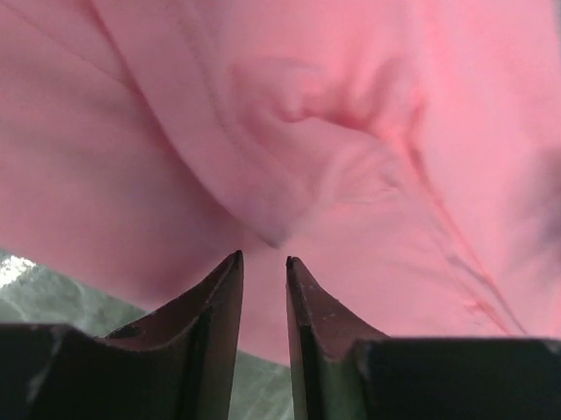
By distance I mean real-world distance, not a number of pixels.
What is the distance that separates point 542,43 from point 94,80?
21.5 centimetres

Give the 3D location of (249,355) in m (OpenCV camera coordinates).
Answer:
(-0.016, 0.074, 0.193)

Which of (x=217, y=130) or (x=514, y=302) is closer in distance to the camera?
(x=217, y=130)

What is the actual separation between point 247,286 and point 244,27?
0.11 m

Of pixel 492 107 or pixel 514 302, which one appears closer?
pixel 492 107

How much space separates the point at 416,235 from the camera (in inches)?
8.54

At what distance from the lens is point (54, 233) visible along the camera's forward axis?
0.12 meters

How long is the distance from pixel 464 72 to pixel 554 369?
18.4 centimetres

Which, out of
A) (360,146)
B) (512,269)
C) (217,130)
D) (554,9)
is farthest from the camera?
(512,269)

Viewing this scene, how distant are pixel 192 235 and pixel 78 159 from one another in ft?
0.16

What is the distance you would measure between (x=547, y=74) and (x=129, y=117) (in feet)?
0.72

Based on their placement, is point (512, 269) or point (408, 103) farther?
point (512, 269)

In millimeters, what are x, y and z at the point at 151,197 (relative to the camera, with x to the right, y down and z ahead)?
(-46, -4, 135)

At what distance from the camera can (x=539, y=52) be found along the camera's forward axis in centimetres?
20.0

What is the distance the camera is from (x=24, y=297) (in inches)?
5.06

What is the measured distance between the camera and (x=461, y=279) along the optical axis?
256mm

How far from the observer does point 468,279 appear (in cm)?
25.8

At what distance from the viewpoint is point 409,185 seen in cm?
19.8

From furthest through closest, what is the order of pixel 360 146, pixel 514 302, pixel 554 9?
pixel 514 302
pixel 554 9
pixel 360 146

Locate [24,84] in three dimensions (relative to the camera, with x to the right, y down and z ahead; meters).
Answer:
(-0.071, -0.035, 0.106)

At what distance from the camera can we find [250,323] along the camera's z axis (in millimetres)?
184

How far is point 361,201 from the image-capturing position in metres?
0.19
